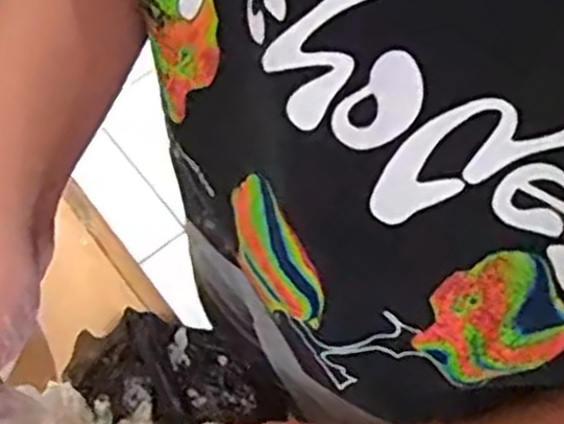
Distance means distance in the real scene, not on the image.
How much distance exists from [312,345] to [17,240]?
0.458ft

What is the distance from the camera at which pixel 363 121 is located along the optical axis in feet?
0.896

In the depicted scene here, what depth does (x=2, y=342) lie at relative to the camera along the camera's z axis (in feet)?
1.074

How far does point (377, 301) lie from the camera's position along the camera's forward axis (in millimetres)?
343

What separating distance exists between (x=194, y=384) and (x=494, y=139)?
1.179 ft

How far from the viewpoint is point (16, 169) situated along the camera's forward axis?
0.341 m

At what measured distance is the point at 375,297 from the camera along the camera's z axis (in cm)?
34.1

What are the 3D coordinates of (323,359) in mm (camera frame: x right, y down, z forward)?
(19, 69, 376)

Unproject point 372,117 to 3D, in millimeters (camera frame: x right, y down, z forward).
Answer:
(29, -30, 272)

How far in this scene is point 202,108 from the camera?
0.358 m

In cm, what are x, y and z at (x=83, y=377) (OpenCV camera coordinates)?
(-14.5, 12.1, 57.6)

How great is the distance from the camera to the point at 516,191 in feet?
0.908

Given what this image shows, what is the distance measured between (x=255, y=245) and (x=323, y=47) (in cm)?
13.2

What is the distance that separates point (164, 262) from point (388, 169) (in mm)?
1140

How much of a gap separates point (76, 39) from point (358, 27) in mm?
162

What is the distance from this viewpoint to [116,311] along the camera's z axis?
2.089 ft

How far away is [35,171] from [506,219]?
0.638 feet

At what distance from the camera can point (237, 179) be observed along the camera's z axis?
36.4 cm
